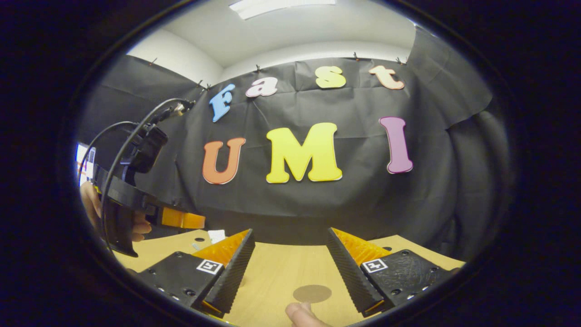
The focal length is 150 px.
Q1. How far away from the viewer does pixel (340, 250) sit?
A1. ~3.8 inches

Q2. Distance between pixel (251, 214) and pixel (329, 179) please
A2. ~16.3 inches

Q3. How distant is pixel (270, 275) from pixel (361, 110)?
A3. ~36.1 inches

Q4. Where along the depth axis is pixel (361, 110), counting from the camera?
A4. ~25.8 inches

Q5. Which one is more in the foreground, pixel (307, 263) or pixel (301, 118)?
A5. pixel (307, 263)

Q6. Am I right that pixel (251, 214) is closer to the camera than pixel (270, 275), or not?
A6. no

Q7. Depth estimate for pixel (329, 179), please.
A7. ~24.3 inches

